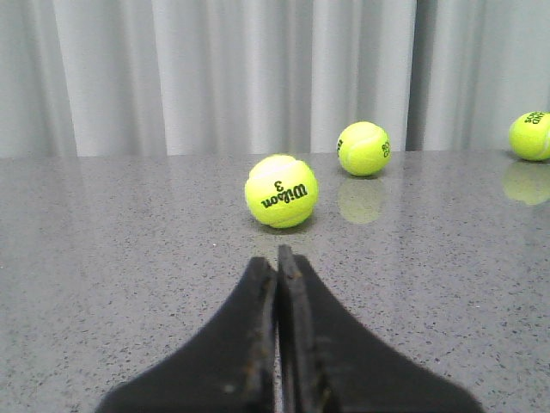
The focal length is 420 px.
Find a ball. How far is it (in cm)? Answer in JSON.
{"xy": [281, 188], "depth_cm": 35.8}
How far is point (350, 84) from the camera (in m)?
0.64
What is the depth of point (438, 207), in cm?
43.2
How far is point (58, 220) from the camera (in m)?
0.42
